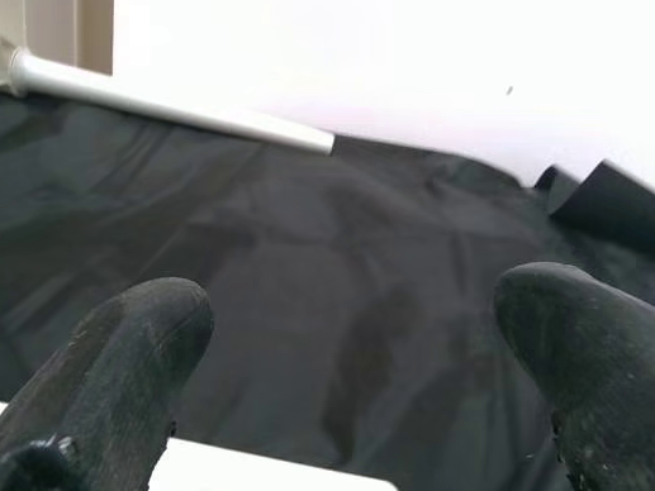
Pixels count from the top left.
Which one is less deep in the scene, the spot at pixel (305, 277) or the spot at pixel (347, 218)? the spot at pixel (305, 277)
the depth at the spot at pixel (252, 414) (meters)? 0.190 metres
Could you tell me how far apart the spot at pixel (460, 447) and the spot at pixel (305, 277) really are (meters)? 0.130 metres
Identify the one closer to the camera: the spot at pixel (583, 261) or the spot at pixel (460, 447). the spot at pixel (460, 447)
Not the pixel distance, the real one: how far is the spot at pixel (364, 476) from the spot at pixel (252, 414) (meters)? 0.046 metres
